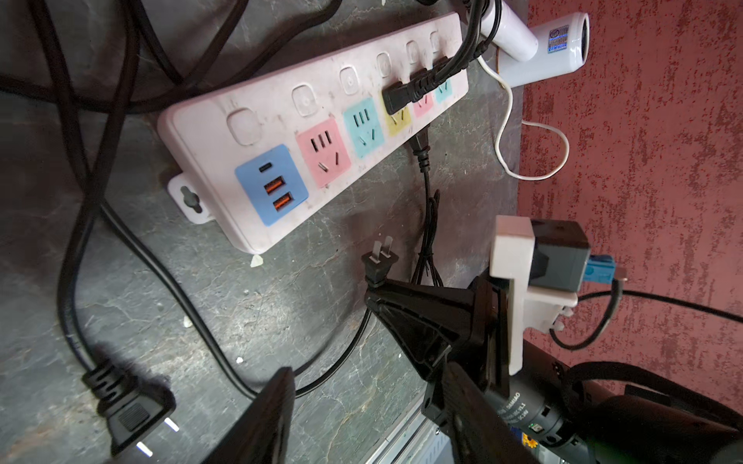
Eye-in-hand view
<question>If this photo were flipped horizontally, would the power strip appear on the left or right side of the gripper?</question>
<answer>right</answer>
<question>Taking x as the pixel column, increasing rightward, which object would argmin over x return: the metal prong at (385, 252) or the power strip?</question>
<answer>the power strip</answer>
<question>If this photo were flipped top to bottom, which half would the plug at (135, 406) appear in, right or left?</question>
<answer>left</answer>
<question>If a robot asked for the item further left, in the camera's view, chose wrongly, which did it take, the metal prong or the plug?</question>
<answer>the metal prong</answer>
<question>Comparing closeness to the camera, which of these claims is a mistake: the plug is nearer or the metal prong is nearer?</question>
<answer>the metal prong is nearer</answer>
